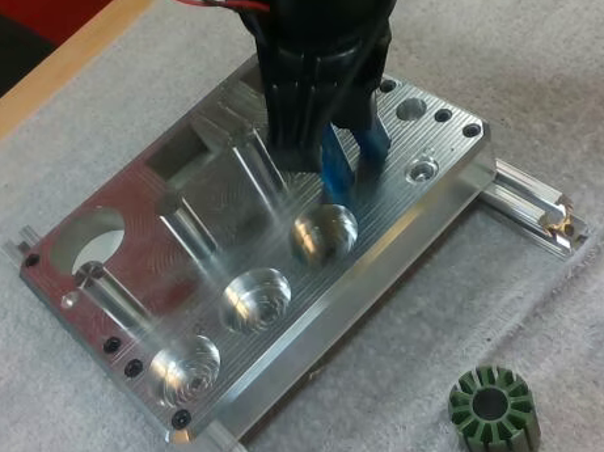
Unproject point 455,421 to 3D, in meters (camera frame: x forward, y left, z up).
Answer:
(0.358, -0.070, -0.089)

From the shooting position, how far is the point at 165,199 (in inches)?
16.43

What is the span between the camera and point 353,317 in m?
0.420

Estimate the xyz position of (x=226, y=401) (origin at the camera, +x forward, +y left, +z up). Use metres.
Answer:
(0.386, 0.037, -0.085)

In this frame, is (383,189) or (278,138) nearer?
(278,138)

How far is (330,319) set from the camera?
1.337ft

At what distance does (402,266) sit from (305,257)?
54 mm

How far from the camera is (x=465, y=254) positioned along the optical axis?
44.6 centimetres

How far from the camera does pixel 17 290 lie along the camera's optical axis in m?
0.543

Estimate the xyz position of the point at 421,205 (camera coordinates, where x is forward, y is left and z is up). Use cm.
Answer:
(41.4, -6.2, 1.1)

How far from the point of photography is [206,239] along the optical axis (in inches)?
17.07

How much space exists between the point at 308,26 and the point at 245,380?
0.173 meters

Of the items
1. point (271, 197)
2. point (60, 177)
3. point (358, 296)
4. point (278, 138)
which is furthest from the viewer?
point (60, 177)

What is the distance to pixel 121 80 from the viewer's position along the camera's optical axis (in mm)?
637

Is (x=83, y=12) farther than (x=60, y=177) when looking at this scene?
Yes

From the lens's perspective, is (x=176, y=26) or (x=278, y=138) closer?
(x=278, y=138)

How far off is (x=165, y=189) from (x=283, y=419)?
15.4cm

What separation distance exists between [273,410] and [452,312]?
0.364 ft

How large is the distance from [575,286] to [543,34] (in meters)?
0.193

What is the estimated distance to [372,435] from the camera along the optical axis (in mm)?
403

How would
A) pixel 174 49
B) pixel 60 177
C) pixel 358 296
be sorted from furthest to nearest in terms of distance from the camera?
pixel 174 49 → pixel 60 177 → pixel 358 296

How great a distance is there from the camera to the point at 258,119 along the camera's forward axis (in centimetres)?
48.9

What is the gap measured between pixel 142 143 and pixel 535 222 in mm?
296
